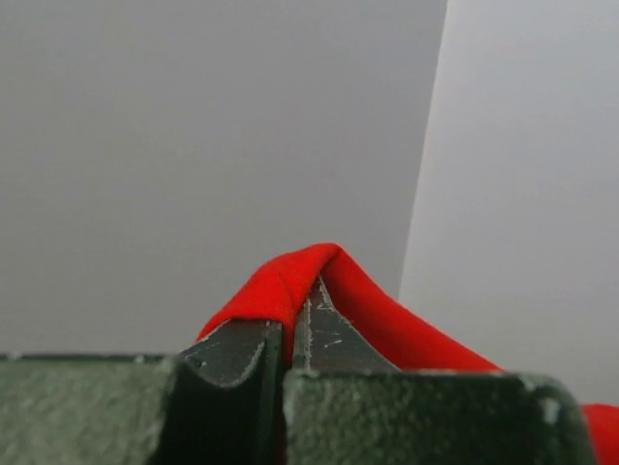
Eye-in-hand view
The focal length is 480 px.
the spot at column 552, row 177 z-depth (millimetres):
723
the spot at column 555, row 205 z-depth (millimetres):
728
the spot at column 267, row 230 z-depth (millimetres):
663
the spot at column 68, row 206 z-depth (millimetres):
456
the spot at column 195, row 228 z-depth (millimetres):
572
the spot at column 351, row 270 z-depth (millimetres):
153
